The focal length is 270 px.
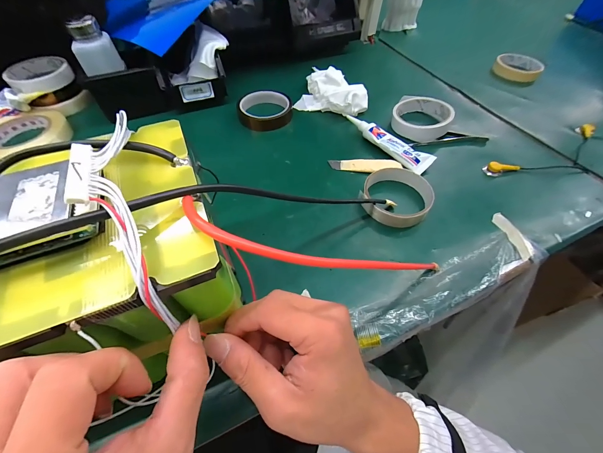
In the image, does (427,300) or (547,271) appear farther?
(547,271)

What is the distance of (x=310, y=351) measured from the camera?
6.21 inches

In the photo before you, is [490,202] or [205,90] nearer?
[490,202]

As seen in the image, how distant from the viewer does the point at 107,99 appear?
41.9 cm

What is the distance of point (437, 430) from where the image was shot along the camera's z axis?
0.657 ft

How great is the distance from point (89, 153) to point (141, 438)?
0.141 metres

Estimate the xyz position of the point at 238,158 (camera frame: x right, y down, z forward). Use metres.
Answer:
(-0.095, -0.102, 0.402)

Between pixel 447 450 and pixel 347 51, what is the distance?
0.701 metres

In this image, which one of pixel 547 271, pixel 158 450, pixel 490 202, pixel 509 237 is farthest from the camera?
pixel 547 271

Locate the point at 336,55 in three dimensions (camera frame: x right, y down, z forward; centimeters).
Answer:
(8.1, -39.4, 61.7)

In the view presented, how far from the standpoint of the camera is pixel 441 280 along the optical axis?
261 millimetres

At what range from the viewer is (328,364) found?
157 millimetres

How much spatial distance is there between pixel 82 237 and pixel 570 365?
1.267 metres

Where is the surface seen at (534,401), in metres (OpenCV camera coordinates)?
(0.838, 0.630, 0.961)

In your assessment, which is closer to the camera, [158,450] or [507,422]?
[158,450]

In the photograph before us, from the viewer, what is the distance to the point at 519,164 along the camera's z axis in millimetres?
359

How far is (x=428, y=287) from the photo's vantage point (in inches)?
10.38

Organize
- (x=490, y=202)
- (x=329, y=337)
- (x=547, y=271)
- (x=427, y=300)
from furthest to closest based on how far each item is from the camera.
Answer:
(x=547, y=271) > (x=490, y=202) > (x=427, y=300) > (x=329, y=337)

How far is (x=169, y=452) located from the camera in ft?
0.388

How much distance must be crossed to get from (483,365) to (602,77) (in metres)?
1.019

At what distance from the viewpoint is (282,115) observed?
1.434 ft

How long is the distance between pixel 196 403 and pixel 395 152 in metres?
0.364

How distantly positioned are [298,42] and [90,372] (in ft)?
2.029
